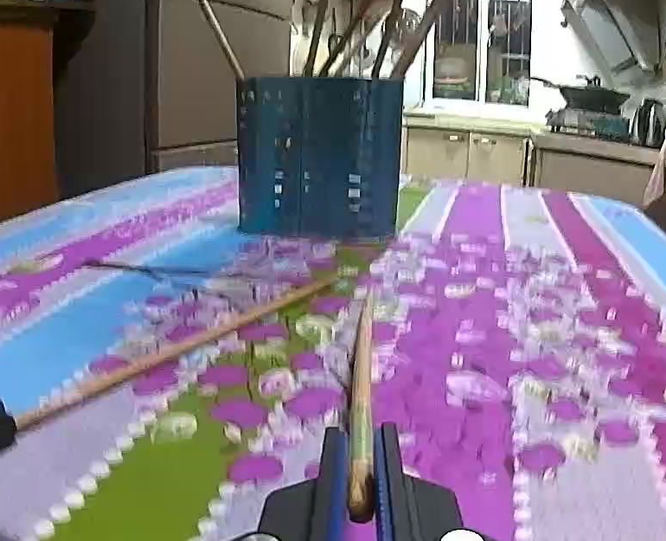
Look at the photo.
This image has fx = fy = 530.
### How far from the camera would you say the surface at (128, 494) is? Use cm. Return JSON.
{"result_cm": 15.6}

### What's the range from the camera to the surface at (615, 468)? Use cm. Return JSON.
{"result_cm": 16.5}

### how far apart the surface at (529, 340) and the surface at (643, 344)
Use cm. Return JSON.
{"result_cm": 7.2}

